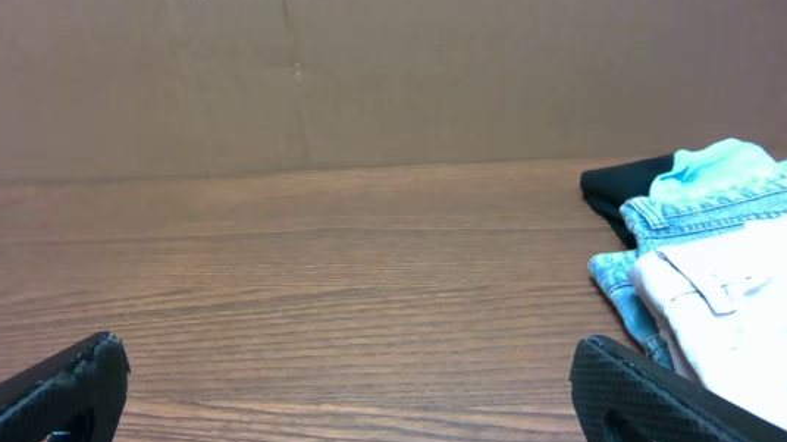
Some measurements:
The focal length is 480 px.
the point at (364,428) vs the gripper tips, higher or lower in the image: Lower.
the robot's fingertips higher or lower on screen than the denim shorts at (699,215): Lower.
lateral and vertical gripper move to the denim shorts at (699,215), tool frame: Right 27 cm, down 10 cm.
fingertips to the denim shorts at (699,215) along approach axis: 25 cm.
